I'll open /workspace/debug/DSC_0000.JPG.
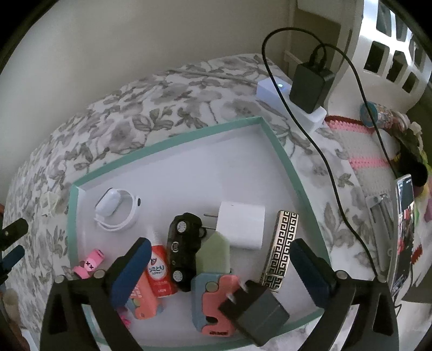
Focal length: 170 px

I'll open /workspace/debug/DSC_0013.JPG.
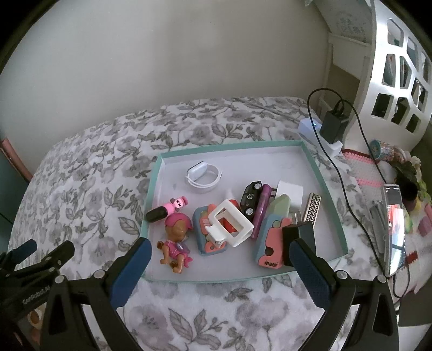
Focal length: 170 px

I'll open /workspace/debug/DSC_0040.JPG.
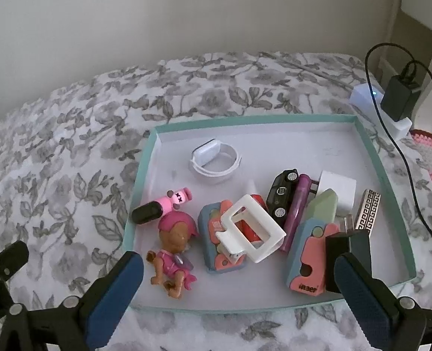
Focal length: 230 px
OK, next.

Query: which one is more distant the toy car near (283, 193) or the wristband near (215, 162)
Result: wristband
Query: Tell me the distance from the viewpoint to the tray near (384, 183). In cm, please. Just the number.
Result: 21.9
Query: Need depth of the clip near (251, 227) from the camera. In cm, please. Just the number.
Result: 19.5
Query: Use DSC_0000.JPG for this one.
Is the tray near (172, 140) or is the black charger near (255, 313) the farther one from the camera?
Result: tray
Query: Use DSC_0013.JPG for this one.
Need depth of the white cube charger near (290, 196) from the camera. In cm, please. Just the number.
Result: 23.1
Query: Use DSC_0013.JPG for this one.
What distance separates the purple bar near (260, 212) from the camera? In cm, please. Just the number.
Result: 22.0
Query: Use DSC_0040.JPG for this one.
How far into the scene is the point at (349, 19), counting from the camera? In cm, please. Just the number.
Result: 40.1
